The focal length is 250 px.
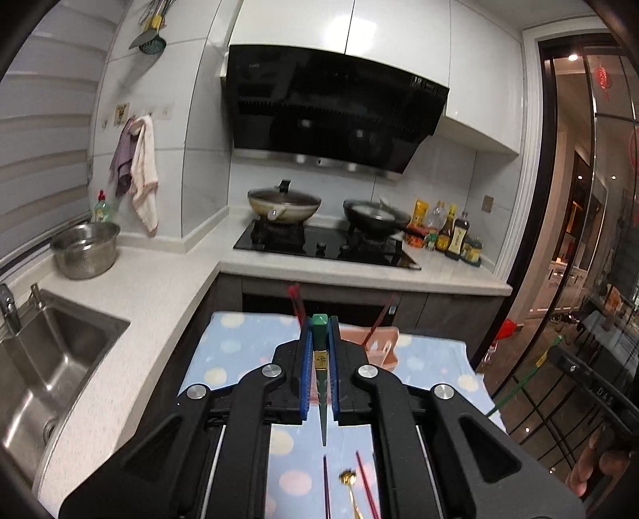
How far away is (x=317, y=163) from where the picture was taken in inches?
46.14

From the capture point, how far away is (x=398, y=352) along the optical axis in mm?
579

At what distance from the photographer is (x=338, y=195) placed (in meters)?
1.31

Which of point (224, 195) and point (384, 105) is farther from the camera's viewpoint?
point (224, 195)

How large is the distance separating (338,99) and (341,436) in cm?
104.3

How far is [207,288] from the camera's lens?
65.6cm

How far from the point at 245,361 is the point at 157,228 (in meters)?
0.57

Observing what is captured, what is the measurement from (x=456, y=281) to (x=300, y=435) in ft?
2.84

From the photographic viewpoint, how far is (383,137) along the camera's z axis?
3.392 ft

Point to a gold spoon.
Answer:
[348, 479]

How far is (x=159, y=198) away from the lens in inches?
26.51

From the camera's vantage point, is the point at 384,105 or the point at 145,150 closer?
the point at 145,150

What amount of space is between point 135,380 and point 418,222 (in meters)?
1.43

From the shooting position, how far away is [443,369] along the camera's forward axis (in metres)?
0.53

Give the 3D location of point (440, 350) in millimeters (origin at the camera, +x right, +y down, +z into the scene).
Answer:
(335, 254, 593)

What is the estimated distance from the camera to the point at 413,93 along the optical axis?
0.76 meters

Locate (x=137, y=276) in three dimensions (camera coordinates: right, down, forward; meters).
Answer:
(-0.527, 0.052, 0.569)

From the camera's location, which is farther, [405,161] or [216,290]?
[405,161]
